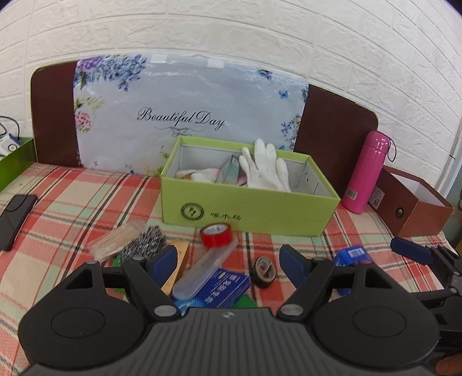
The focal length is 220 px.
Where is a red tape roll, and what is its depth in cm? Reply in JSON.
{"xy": [216, 234], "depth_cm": 29.5}
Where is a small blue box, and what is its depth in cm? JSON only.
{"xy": [351, 256], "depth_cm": 27.1}
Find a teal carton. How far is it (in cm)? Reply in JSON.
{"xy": [229, 172], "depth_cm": 37.4}
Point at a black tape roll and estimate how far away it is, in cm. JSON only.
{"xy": [263, 270], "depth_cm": 27.5}
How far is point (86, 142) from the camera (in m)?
0.400
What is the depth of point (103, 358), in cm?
3.5
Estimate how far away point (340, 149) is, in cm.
44.9
